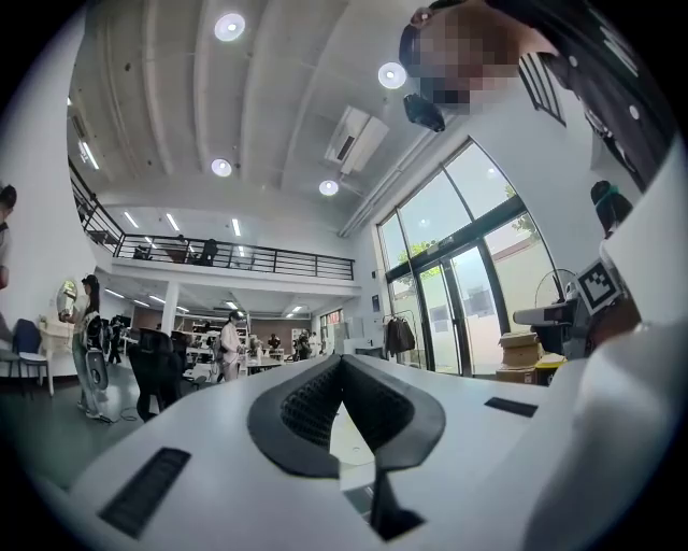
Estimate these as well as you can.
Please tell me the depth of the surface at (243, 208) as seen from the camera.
4.62 metres

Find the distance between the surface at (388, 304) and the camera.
4.22 metres

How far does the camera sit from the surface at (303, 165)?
4.31 metres

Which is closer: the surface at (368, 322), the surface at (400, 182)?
the surface at (400, 182)

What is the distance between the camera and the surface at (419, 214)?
3.62 metres

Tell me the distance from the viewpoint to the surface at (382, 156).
3.87 metres

